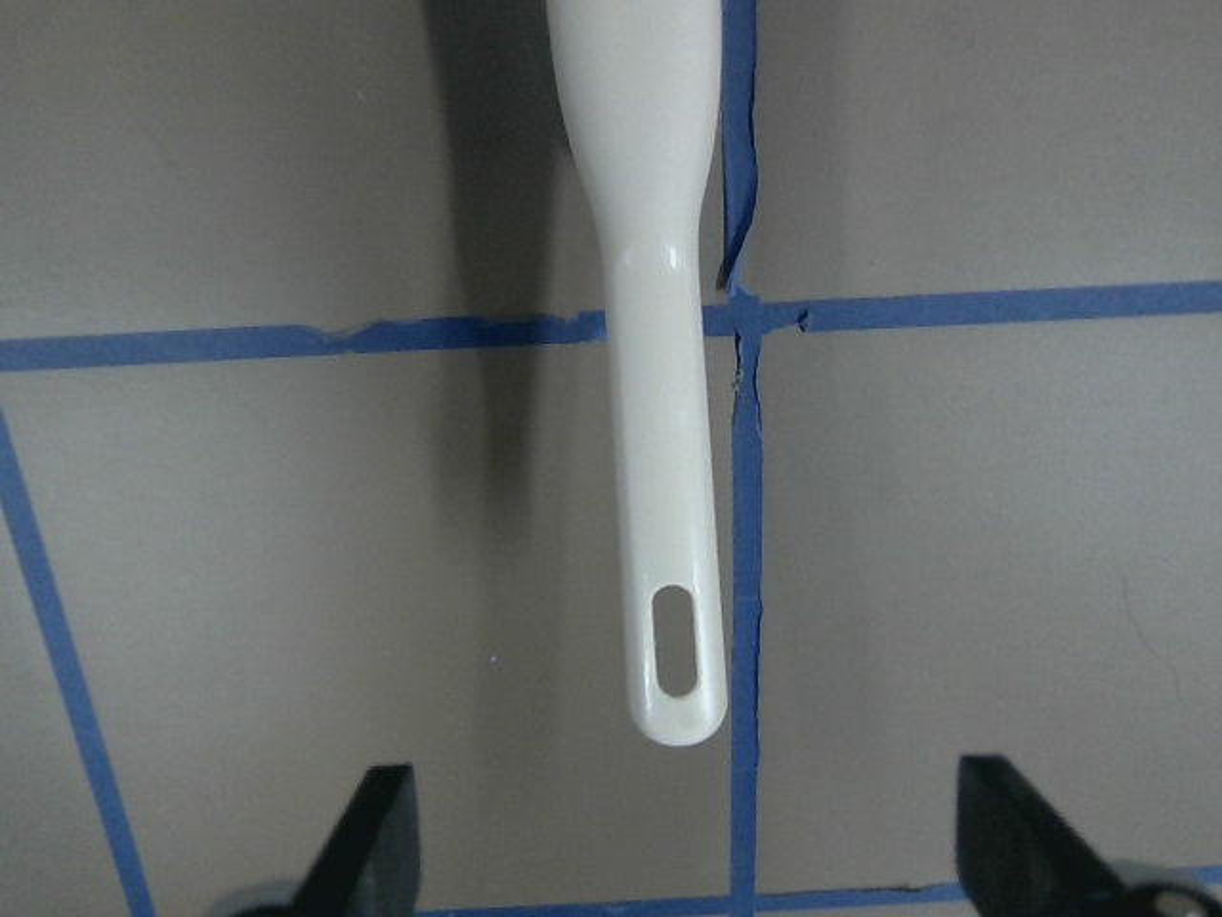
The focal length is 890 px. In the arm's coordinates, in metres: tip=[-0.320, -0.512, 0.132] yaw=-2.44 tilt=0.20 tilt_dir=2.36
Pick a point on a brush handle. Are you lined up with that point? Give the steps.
Brush handle: at (638, 62)
Going straight down, the gripper lands at: (662, 642)
Gap right in the picture ≈ -0.002 m
Gap up in the picture ≈ 0.128 m
Picture right, in the arm's axes = (cos(yaw), sin(yaw)) = (cos(-2.44), sin(-2.44)) = (-0.764, -0.645)
Picture up, in the arm's axes = (-sin(yaw), cos(yaw)) = (0.645, -0.764)
Move = gap right × picture right + gap up × picture up = -0.002 × (-0.764, -0.645) + 0.128 × (0.645, -0.764) = (0.084, -0.097) m
Target = tip + move = (-0.320, -0.512) + (0.084, -0.097) = (-0.236, -0.609) m
Length of the move = √(0.084² + (-0.097)²) = 0.128 m
Lined up (within 0.02 m)? 0.128 ≥ 0.02, so no
